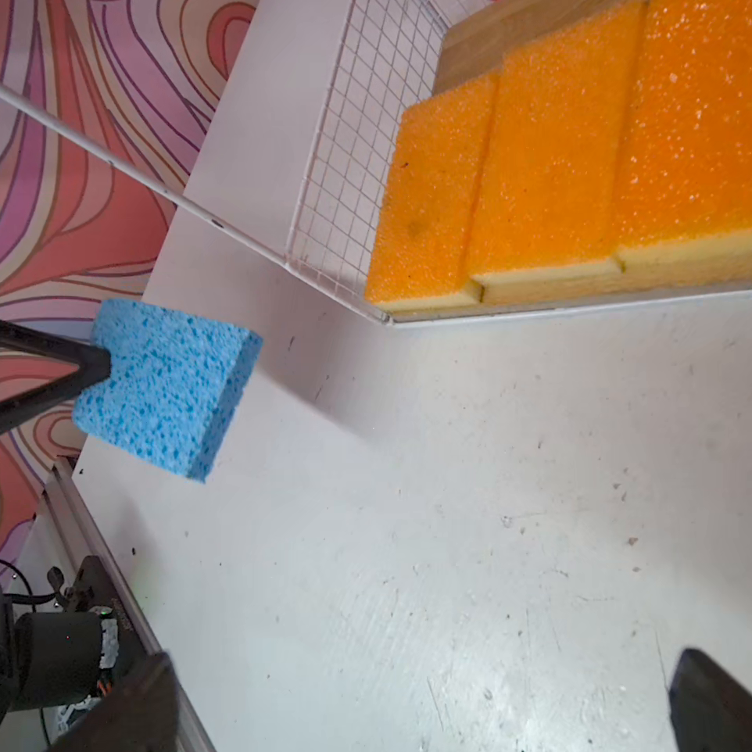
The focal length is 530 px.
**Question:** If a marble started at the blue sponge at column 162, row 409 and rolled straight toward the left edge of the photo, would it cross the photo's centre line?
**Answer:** no

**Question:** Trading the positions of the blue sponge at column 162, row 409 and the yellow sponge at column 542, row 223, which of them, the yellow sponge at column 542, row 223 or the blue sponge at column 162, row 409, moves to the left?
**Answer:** the yellow sponge

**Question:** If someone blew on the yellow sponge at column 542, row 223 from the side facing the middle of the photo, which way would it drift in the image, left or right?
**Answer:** right

